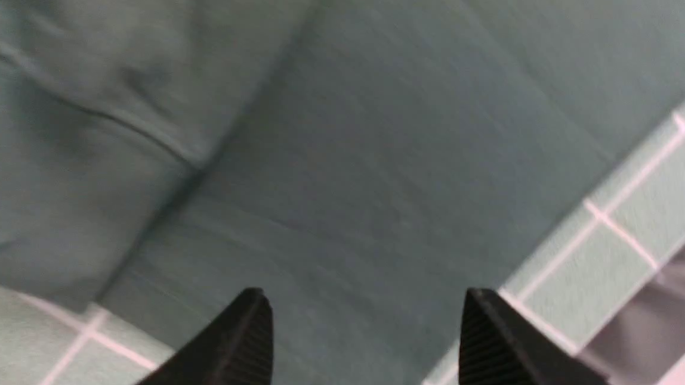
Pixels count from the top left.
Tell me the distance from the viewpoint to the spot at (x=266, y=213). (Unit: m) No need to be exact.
Estimated at 0.18 metres.

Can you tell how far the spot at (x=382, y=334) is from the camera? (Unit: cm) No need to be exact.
It's roughly 20 centimetres from the lens.

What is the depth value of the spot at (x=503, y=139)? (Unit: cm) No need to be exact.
Depth: 19 centimetres.

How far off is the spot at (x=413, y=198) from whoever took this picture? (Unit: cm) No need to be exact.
It's roughly 19 centimetres from the lens.

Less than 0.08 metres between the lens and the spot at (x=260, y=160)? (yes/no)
No.

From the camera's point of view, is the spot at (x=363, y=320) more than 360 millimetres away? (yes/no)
No.

